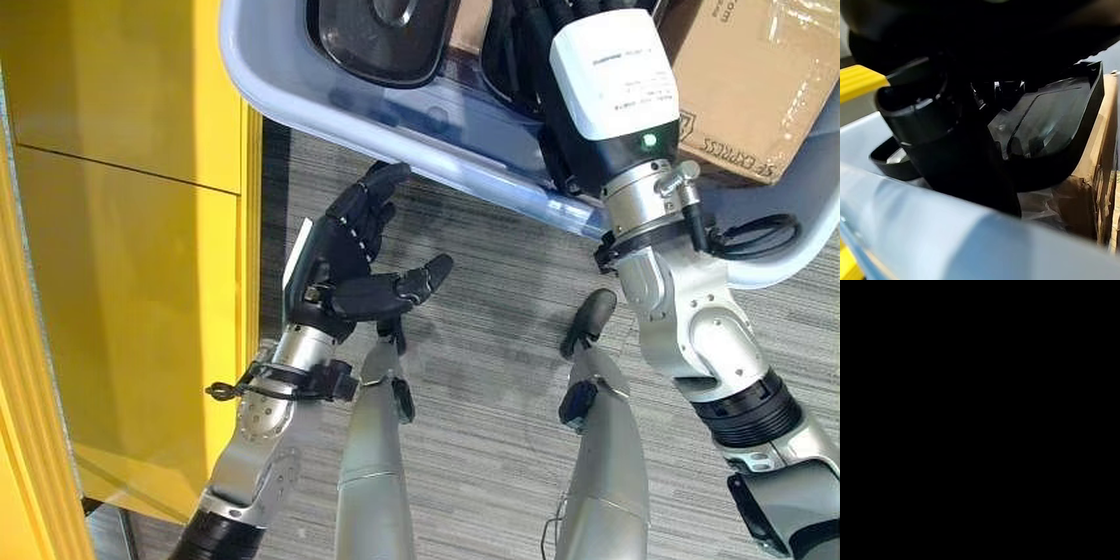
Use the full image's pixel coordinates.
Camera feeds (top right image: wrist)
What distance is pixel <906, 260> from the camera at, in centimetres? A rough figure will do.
5 centimetres
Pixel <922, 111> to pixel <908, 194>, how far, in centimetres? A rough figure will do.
3 centimetres
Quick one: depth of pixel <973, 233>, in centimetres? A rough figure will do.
4 centimetres
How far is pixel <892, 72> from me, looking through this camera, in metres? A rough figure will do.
0.06 metres
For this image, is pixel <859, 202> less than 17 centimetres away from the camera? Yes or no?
Yes
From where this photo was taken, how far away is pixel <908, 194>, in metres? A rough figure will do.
0.07 metres
